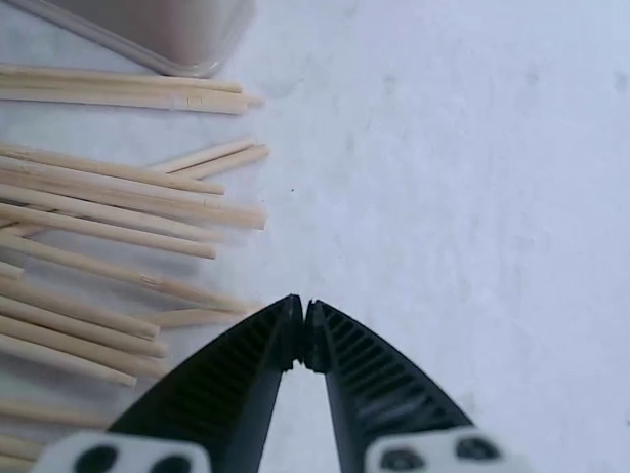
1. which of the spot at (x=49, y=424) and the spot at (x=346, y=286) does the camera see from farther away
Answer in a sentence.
Of the pair the spot at (x=49, y=424) and the spot at (x=346, y=286), the one farther out is the spot at (x=346, y=286).
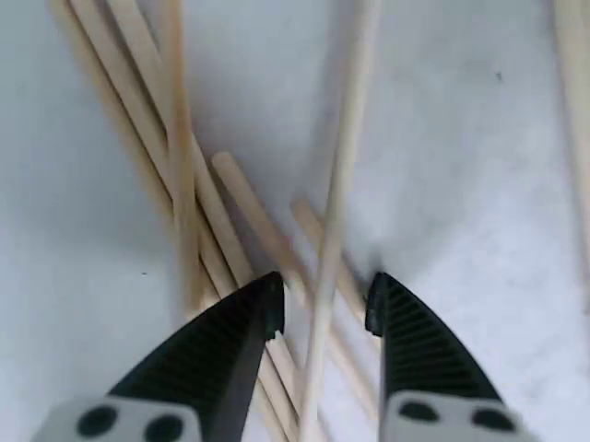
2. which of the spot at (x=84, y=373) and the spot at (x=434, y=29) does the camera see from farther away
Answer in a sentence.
Of the pair the spot at (x=84, y=373) and the spot at (x=434, y=29), the one farther out is the spot at (x=84, y=373).
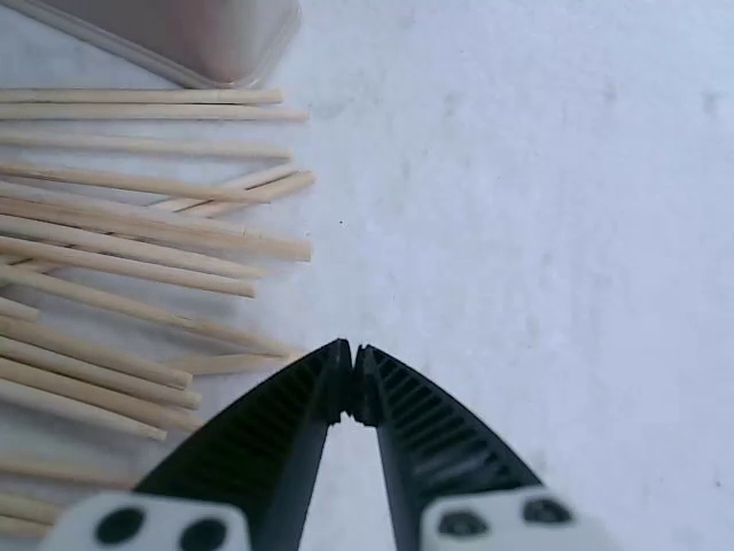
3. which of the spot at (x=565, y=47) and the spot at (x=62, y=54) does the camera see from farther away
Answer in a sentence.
Of the pair the spot at (x=565, y=47) and the spot at (x=62, y=54), the one farther out is the spot at (x=565, y=47).
